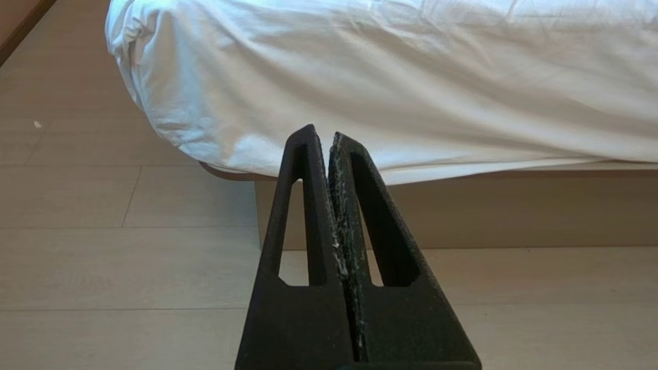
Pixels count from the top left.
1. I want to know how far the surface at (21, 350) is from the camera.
76.9 cm
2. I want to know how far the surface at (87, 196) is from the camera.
101.5 cm
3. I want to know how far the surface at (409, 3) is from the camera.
56.0 cm
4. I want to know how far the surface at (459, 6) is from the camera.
56.1 cm
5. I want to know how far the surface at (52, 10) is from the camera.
161.9 cm
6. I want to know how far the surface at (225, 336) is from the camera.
81.1 cm
